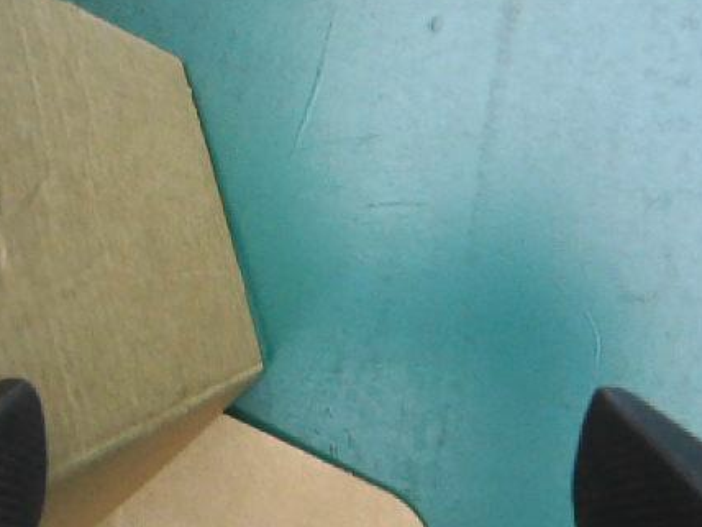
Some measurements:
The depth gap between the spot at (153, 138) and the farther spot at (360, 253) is three centimetres.
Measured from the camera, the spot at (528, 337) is twenty-four centimetres away.
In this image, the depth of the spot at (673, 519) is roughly ten centimetres.
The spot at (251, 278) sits twenty-five centimetres from the camera.
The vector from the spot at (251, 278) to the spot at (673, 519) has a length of seventeen centimetres.
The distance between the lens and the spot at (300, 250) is twenty-five centimetres.
